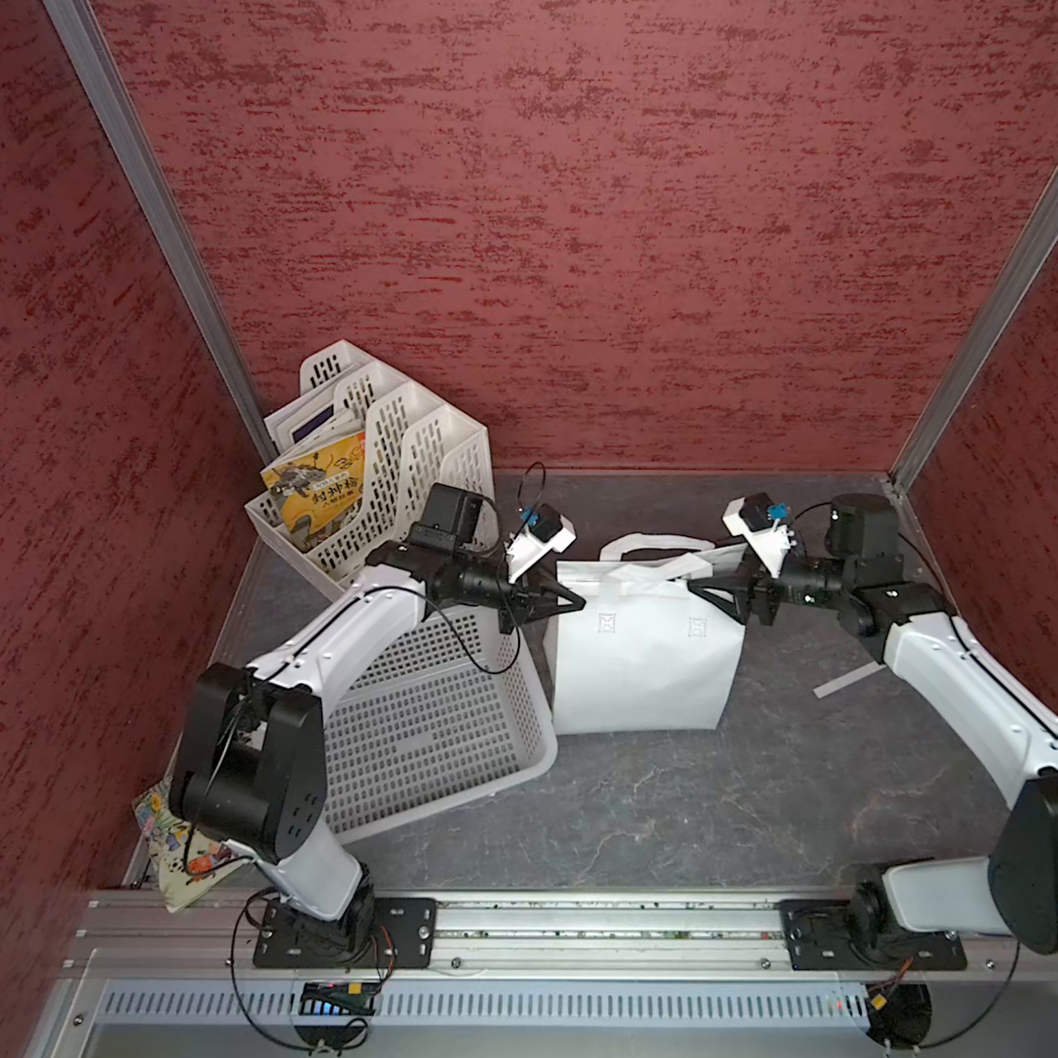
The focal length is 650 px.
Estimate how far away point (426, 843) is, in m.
0.82
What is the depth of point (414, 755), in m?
0.89
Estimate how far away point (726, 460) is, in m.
1.26
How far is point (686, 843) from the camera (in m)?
0.82
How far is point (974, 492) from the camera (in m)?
1.07
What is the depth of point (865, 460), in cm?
124.5
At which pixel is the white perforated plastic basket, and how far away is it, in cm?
(453, 707), 92.7 cm
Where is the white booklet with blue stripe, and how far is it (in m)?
(324, 421), 0.968 m
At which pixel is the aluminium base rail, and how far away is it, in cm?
(483, 938), 76.4 cm
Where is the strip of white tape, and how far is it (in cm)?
(833, 686), 95.9 cm
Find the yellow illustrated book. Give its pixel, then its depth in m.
(315, 491), 0.983 m
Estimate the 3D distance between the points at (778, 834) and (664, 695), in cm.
23.0
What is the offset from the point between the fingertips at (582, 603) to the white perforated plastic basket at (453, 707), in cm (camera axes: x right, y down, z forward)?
-18.1, 16.3, 13.3
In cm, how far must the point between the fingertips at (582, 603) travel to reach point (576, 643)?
5.2
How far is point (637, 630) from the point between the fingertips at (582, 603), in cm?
7.6
